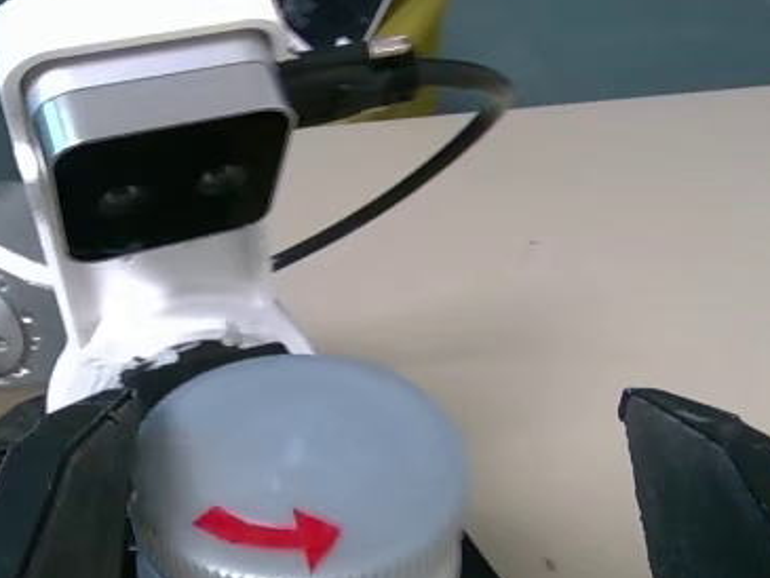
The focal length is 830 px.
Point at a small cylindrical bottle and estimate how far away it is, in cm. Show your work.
Position in the image: (300, 482)
Opposite edges: (139, 540), (456, 574)
Size in the image = √((456 − 139)² + (574 − 540)²) = 319 px
Physical size ≈ 4.8 cm
Depth = focal length × physical size ÷ size in the image = 830 × 4.8 ÷ 319 = 12.5 cm
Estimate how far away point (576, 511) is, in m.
0.320
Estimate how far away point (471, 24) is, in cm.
120.2
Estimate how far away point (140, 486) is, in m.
0.127
